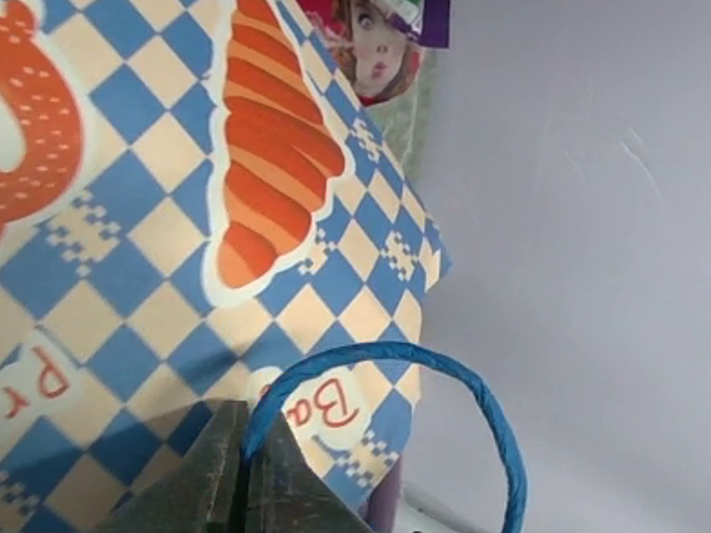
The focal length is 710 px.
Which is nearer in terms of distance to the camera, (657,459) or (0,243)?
(0,243)

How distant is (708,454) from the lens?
748 millimetres

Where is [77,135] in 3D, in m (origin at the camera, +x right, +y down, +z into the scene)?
(-0.051, -0.024, 0.128)

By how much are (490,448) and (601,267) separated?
0.842 feet

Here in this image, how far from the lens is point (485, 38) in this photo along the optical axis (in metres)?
0.776

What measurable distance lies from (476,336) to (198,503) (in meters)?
0.774

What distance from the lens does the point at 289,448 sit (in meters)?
0.113

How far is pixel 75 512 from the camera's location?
0.122m

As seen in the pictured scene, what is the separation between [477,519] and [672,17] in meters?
0.592

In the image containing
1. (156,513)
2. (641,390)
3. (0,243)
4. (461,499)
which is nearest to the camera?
(156,513)

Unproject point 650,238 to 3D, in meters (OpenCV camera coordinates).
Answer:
(0.288, -0.026, 0.732)

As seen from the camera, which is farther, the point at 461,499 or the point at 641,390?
the point at 461,499

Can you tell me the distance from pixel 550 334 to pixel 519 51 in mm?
298

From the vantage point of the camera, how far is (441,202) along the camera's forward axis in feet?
2.724

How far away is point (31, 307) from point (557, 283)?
71.7cm

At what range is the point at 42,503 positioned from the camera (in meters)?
0.118

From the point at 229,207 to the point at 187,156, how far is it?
0.014m

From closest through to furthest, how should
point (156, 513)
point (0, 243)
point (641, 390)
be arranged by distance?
point (156, 513), point (0, 243), point (641, 390)

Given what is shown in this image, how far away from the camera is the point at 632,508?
79.8cm

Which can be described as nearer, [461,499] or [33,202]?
[33,202]

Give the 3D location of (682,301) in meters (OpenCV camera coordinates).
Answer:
(0.320, 0.036, 0.729)

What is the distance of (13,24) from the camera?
12.3 centimetres

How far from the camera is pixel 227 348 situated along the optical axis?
14.7cm
